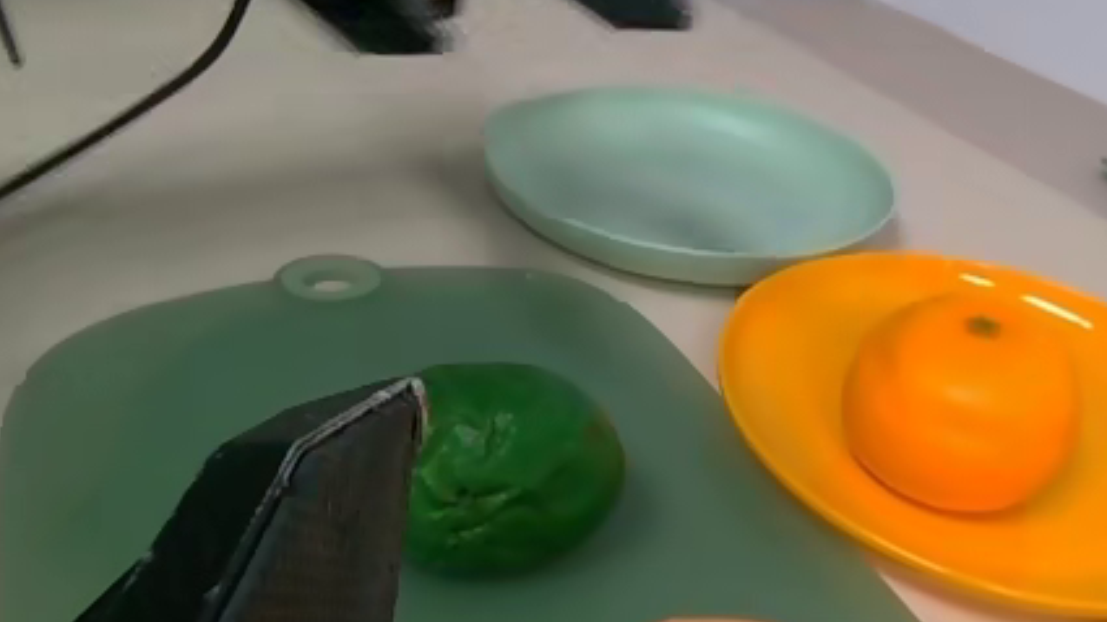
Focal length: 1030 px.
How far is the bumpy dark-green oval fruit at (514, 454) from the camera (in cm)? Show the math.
True size ≈ 5.4 cm
Edge pixels: (514, 365), (514, 571)
Apparent size = 571 - 365 = 206 px
Depth = focal length · true size / apparent size = 1030 · 5.4 / 206 = 27.0 cm
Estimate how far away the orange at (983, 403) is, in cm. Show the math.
True size ≈ 7.3 cm
Edge pixels: (845, 403), (1079, 403)
Apparent size = 1079 - 845 = 234 px
Depth = focal length · true size / apparent size = 1030 · 7.3 / 234 = 32.1 cm
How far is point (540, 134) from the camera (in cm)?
52.9
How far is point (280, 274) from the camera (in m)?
0.382
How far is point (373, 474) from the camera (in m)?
0.086
